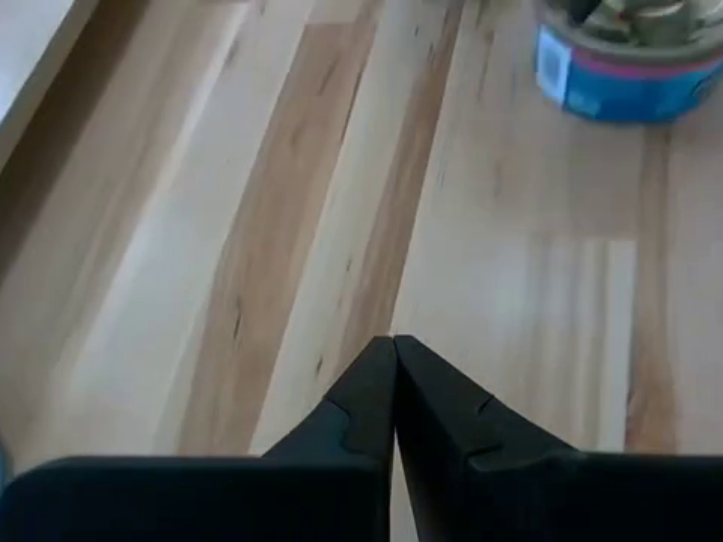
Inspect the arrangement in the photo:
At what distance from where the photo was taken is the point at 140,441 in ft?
0.666

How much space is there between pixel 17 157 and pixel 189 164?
12.2 cm

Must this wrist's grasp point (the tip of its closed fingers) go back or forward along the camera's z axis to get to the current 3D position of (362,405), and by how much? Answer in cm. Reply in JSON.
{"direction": "back", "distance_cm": 3.9}

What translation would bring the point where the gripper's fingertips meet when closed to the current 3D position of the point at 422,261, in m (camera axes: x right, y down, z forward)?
(0.018, -0.024, 0.098)

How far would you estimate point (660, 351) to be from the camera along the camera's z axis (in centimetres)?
17.4

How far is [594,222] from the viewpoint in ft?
0.647

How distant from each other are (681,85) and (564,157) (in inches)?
1.89

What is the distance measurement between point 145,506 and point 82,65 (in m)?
0.354

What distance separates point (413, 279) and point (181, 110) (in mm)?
170

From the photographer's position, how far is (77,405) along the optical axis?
0.709 ft

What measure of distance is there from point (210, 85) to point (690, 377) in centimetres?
26.9

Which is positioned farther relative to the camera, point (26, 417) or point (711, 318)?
point (26, 417)

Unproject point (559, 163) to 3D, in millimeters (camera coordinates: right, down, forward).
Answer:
(85, -46, 211)

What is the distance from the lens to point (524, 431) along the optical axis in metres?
0.064

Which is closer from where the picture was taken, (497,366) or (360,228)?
(497,366)

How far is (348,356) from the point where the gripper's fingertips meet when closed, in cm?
9.1

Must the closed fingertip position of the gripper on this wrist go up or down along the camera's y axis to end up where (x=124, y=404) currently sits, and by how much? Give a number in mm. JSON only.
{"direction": "down", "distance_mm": 39}

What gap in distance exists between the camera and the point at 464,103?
0.233m

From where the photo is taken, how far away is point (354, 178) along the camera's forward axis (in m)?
0.231

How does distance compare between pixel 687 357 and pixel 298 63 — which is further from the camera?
pixel 298 63

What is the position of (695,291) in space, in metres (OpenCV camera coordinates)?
(0.122, 0.007, 0.179)

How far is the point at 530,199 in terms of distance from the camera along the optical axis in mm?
207

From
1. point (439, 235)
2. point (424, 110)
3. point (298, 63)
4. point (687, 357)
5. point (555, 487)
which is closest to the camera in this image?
point (555, 487)

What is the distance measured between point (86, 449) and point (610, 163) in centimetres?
25.5

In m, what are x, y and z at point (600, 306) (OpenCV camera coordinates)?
(0.090, 0.013, 0.184)

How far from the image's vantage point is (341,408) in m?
0.070

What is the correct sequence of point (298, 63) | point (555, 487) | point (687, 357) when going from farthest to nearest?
point (298, 63), point (687, 357), point (555, 487)
